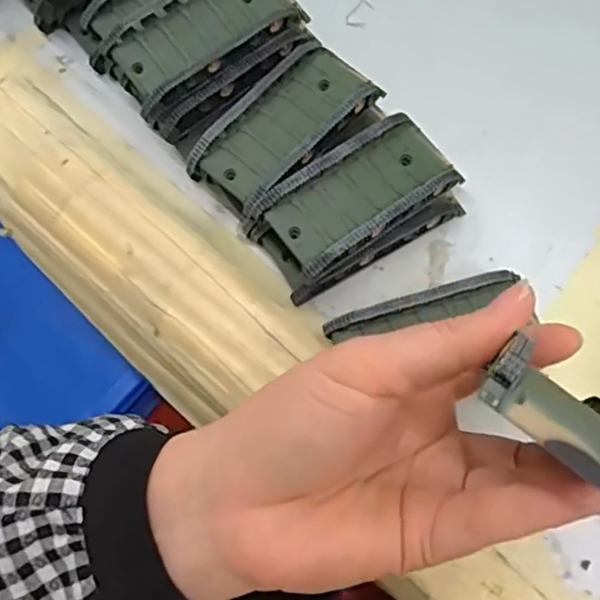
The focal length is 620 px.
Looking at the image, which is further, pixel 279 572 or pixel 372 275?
pixel 372 275

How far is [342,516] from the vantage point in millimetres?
196

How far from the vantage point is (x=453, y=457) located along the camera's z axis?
0.217 metres

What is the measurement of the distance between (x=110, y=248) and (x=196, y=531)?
0.534 ft

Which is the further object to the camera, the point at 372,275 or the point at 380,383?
the point at 372,275

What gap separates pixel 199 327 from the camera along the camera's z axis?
297 millimetres

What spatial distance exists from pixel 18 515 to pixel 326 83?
0.232 meters

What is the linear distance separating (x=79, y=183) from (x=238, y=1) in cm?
12.2

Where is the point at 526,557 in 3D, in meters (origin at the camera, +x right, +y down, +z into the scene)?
(0.097, 0.110, 0.263)

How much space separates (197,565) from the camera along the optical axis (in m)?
0.196

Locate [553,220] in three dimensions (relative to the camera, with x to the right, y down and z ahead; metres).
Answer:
(0.128, -0.040, 0.315)

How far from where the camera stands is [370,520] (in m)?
0.196

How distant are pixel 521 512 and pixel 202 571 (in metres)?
0.100

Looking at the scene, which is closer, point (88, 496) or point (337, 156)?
point (88, 496)

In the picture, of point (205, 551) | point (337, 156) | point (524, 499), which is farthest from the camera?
point (337, 156)

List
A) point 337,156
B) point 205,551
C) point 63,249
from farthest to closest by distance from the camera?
point 63,249 → point 337,156 → point 205,551

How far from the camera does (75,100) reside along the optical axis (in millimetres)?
346

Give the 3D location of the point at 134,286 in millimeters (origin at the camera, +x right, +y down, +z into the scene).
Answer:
(-81, -7, 303)

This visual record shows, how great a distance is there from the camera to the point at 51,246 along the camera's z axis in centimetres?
32.1

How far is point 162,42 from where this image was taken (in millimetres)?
310

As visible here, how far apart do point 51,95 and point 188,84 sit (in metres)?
0.094

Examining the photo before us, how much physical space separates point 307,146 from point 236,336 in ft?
0.313

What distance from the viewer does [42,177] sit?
32.4 centimetres
